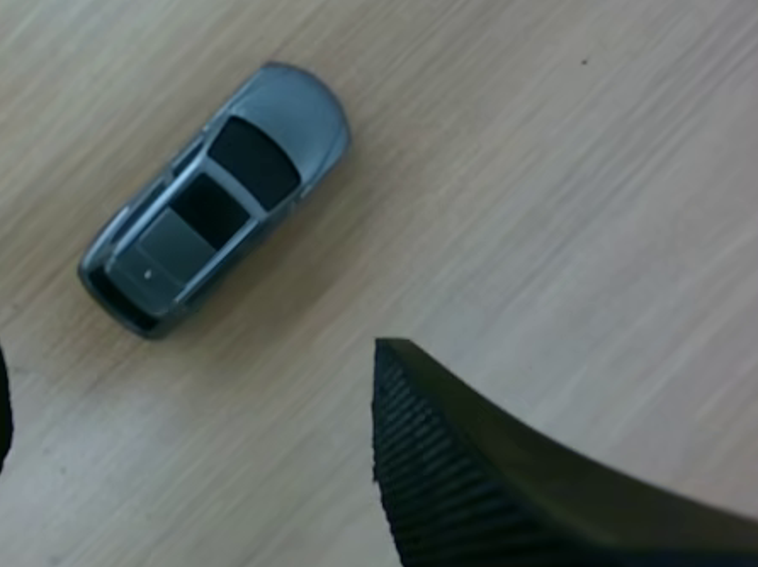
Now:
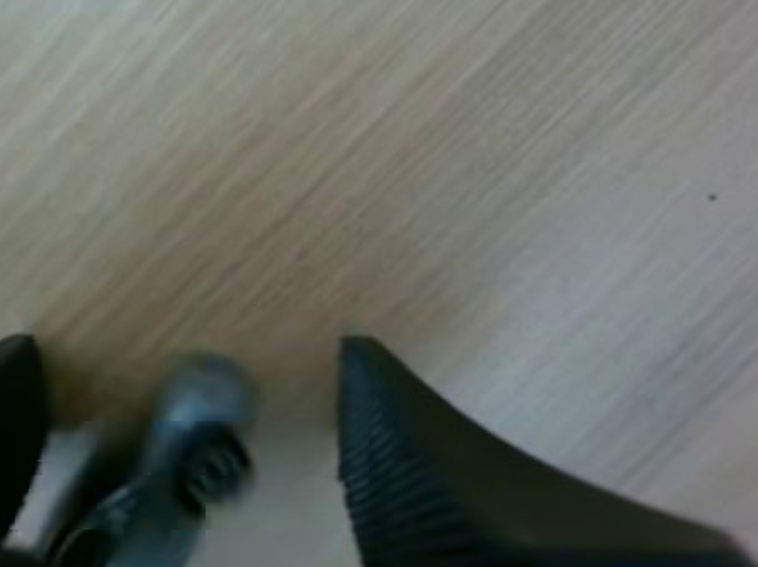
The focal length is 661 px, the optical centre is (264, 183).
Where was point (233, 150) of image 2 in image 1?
[215, 22]
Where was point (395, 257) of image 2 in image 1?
[341, 106]
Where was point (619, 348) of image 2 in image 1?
[518, 181]
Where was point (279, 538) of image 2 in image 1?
[251, 338]
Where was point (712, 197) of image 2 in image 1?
[584, 62]
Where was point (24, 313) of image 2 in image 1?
[46, 152]
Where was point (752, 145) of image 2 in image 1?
[613, 22]
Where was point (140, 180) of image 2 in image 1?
[142, 45]
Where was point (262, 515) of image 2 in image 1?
[237, 318]
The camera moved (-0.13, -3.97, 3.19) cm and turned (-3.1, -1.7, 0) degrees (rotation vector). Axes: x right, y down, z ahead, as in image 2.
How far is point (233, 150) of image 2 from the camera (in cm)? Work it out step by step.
Same point in image 1: (215, 22)
Lens distortion: small
Without the rotation = (215, 22) rotated by (3.1, 1.7, 0) degrees = (234, -16)
Parallax in y = -16 - 150 = -166 px
Pixels from centre = -16 - 183 = -199 px
Depth = (focal length · move down - pixels from centre · move ahead) / parallax = (661 · (-3.97) - (-199) · 3.19) / (-166) = (-2624.17 - (-634.81)) / (-166) = -1989.36 / (-166) = 12.0 cm
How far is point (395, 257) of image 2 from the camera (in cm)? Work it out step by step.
Same point in image 1: (341, 106)
Lens distortion: small
Without the rotation = (341, 106) rotated by (3.1, 1.7, 0) degrees = (362, 69)
Parallax in y = 69 - 257 = -188 px
Pixels from centre = 69 - 183 = -114 px
Depth = (focal length · move down - pixels from centre · move ahead) / parallax = (661 · (-3.97) - (-114) · 3.19) / (-188) = (-2624.17 - (-363.66)) / (-188) = -2260.51 / (-188) = 12.0 cm
